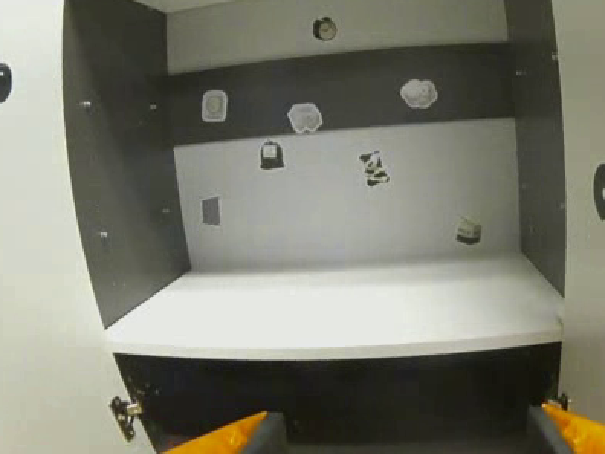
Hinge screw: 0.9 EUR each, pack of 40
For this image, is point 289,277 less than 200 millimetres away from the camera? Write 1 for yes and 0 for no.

0

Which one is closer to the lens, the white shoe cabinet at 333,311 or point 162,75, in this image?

The white shoe cabinet at 333,311, it seems.

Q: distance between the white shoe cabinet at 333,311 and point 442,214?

Roughly 202 millimetres in a straight line.

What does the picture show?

An open cabinet with an empty white shelf and several small stickers on its back panel, with orange-tipped gripper fingers at the bottom edge.

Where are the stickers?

The stickers are on the back panel of the cabinet, above the white shelf.

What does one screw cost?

0.9 EUR

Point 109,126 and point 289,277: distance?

I'd say 279 millimetres.

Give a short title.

Open cabinet with stickers inside

